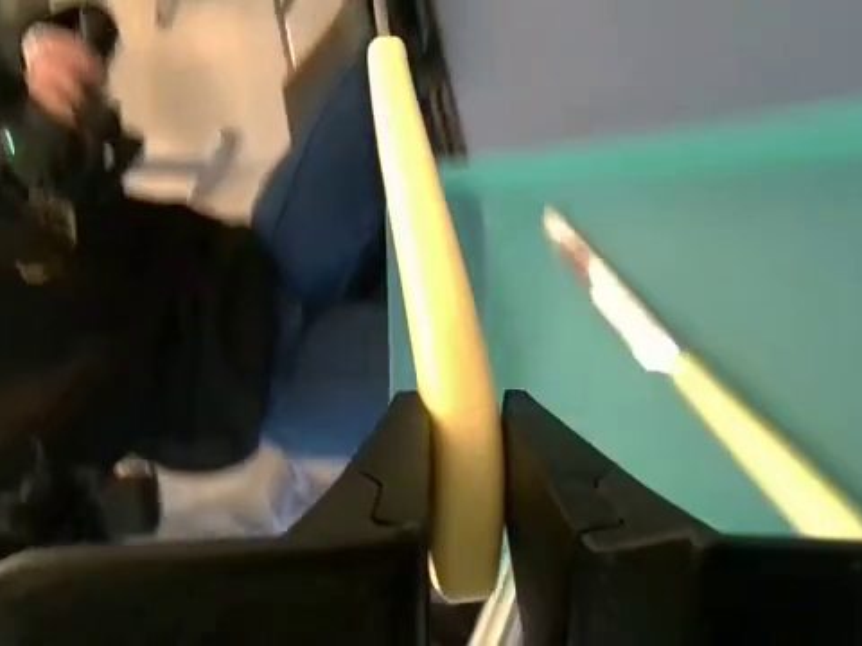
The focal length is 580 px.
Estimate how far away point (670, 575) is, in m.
0.042
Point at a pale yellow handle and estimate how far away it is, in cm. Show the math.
Position in the image: (814, 505)
Endpoints: (749, 476), (784, 441)
Size in the image = √((784 − 749)² + (476 − 441)²) = 49 px
Real size ≈ 2.0 cm
Distance from the camera = focal length × real size / size in the image = 580 × 2.0 / 49 = 23.7 cm
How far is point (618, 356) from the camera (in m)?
0.292
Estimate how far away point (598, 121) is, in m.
0.284
